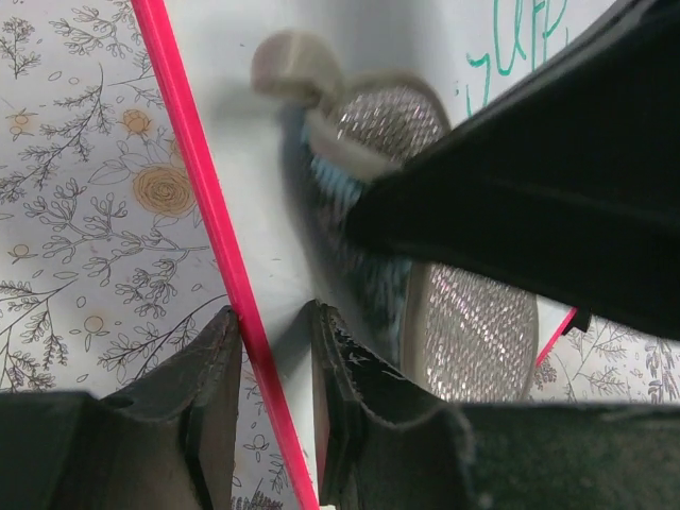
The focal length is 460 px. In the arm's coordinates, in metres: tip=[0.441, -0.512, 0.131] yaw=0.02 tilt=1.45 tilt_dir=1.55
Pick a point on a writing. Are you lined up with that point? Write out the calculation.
Writing: pixel (503, 57)
Going straight down, the gripper lands at: (281, 317)
Gap right in the image ≈ 0.085 m
Gap up in the image ≈ 0.121 m
Image right, in the arm's axes = (cos(yaw), sin(yaw)) = (cos(0.02), sin(0.02)) = (1.000, 0.020)
Image up, in the arm's axes = (-sin(yaw), cos(yaw)) = (-0.020, 1.000)
Move = gap right · image right + gap up · image up = 0.085 · (1.000, 0.020) + 0.121 · (-0.020, 1.000) = (0.083, 0.123) m
Target = tip + move = (0.441, -0.512) + (0.083, 0.123) = (0.524, -0.389) m
Distance to move = √(0.083² + 0.123²) = 0.148 m
Lined up (within 0.02 m)? 0.148 ≥ 0.02, so no
